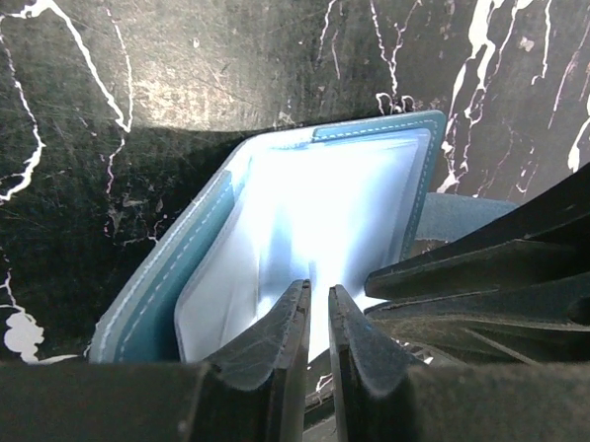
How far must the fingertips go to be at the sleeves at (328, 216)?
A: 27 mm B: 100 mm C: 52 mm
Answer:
A: 27 mm
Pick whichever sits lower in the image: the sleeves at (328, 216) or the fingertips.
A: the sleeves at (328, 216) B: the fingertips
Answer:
B: the fingertips
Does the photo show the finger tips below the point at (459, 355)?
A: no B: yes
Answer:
A: no
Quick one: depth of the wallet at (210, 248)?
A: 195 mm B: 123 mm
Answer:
B: 123 mm
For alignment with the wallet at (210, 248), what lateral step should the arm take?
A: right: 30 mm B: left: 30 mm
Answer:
B: left: 30 mm
